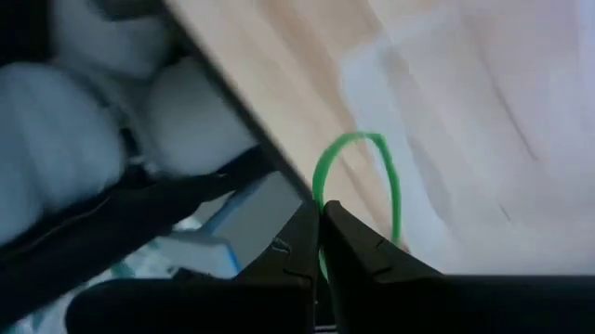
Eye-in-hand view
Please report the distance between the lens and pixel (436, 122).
Close to 0.227 m.
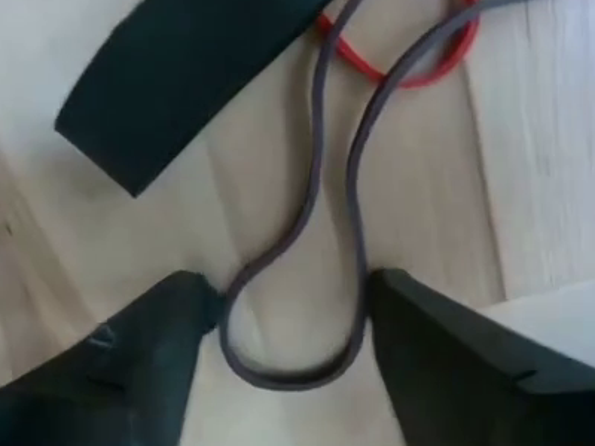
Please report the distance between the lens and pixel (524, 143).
Close to 0.093 m.
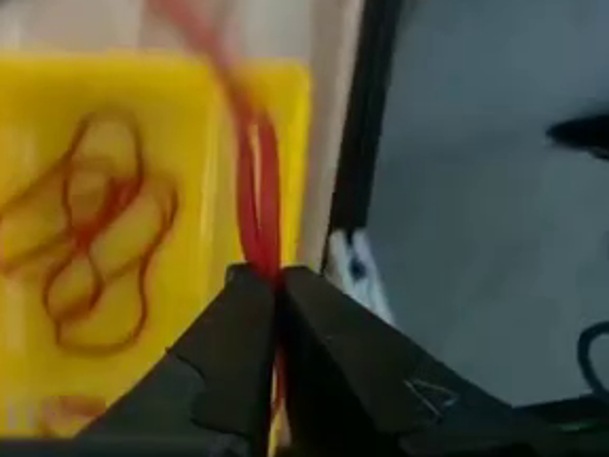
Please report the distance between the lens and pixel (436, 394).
Close to 0.069 m.
